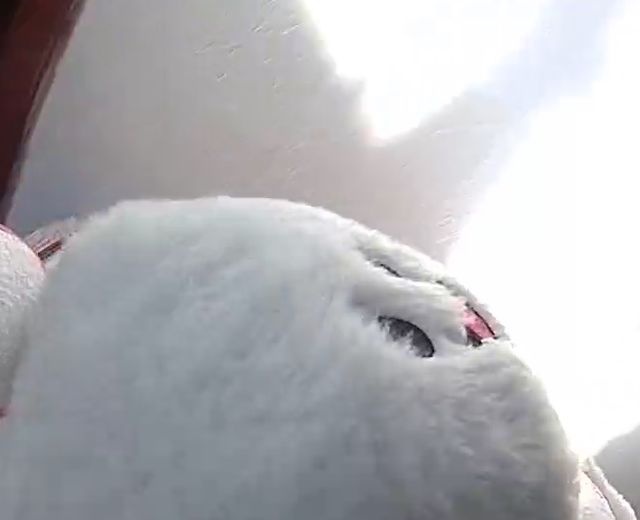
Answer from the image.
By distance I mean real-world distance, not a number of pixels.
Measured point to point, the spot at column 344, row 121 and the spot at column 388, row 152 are 2.3 inches apart.
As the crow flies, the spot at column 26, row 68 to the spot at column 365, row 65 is 16.6 inches.
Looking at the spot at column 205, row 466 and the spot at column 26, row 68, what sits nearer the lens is the spot at column 205, row 466.
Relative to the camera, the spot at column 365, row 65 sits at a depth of 24.4 inches.
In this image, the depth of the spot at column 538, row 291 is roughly 25.9 inches.
